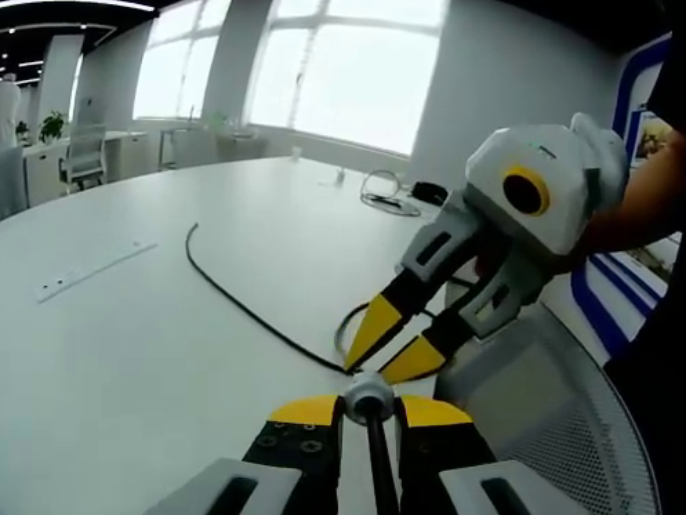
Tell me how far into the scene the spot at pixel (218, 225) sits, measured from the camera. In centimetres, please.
67.8 centimetres
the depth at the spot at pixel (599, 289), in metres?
1.342 metres
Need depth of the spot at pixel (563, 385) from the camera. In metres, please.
0.193 metres
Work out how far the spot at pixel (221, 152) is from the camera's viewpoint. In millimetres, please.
2441 millimetres
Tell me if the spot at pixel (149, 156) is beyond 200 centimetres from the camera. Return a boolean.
true
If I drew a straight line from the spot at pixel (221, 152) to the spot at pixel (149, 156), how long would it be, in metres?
1.562 metres
